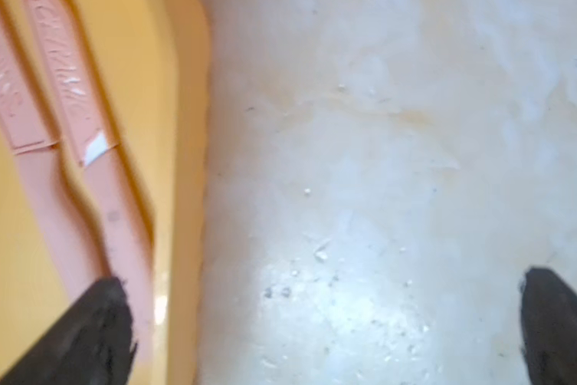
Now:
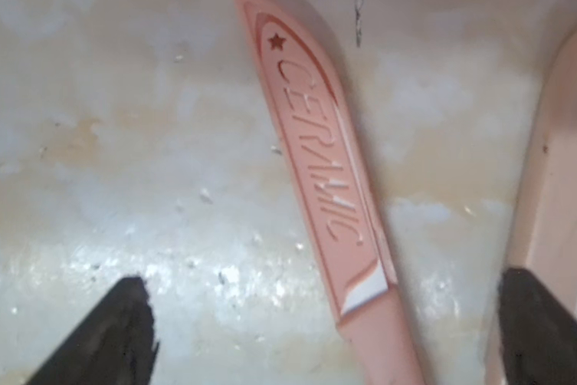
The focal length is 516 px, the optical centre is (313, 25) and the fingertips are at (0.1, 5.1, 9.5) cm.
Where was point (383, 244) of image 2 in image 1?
out of view
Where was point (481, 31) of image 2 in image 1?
out of view
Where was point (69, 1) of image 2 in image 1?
out of view
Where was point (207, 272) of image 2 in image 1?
[567, 55]
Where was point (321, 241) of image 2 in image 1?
out of view
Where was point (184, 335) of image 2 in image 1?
[538, 103]
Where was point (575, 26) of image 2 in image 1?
out of view
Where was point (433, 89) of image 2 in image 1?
out of view
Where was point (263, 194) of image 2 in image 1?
out of view
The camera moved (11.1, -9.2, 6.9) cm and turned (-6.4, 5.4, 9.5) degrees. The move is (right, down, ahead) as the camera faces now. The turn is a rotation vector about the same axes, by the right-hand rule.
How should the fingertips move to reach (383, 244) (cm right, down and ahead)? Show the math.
Match in image 1: out of view, so can't triangulate
Estimated depth ≈ 14.1 cm
Right of the camera ≈ 1.9 cm
Down from the camera ≈ 5.6 cm
Offset = (right, down, depth) - fingertips = (1.9, 5.6, 14.1) - (0.1, 5.1, 9.5) = (1.8, 0.5, 4.6) cm
Between the fingers? no
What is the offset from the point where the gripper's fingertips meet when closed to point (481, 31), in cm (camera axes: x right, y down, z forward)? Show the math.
Match in image 1: out of view, so can't triangulate
Estimated depth ≈ 13.2 cm
Right of the camera = (x - centre x) × depth / focal length = (481 - 313) × 13.2 / 516 = 4.3 cm
Down from the camera = (y - centre y) × depth / focal length = (31 - 25) × 13.2 / 516 = 0.2 cm
Offset = (right, down, depth) - fingertips = (4.3, 0.2, 13.2) - (0.1, 5.1, 9.5) = (4.2, -4.9, 3.7) cm
Between the fingers? no
